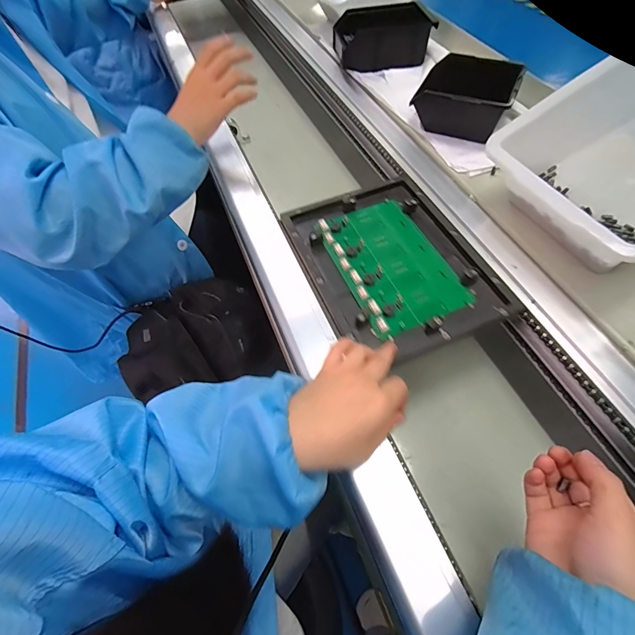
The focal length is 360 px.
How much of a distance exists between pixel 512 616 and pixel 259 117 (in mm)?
887

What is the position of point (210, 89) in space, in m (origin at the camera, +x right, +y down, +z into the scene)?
(-0.145, -0.309, 0.481)

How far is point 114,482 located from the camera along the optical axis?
0.247 metres

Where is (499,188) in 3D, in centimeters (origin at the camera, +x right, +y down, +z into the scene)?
(24.1, -17.1, 46.9)

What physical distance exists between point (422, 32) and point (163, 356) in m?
0.700

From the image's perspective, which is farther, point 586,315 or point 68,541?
point 586,315

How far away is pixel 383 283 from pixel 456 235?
0.405 feet

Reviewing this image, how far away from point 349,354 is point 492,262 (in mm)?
223

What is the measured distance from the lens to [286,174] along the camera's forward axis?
0.804 metres

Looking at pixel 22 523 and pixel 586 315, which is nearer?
pixel 22 523

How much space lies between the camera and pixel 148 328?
0.607 metres

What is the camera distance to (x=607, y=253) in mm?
351

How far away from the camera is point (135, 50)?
3.992ft

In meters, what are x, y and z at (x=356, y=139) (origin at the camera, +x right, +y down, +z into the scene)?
(0.065, -0.300, 0.597)

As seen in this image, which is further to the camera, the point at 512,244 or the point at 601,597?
the point at 512,244

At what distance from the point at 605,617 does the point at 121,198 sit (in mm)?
547

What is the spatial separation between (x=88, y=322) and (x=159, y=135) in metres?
0.586

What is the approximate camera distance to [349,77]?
65.5 cm

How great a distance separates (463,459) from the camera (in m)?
0.455

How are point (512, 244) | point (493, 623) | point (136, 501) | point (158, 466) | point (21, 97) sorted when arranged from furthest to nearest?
point (21, 97), point (512, 244), point (158, 466), point (136, 501), point (493, 623)

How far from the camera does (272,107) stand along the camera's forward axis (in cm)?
82.2

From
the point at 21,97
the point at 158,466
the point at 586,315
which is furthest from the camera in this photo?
the point at 21,97

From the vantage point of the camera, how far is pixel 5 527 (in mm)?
160
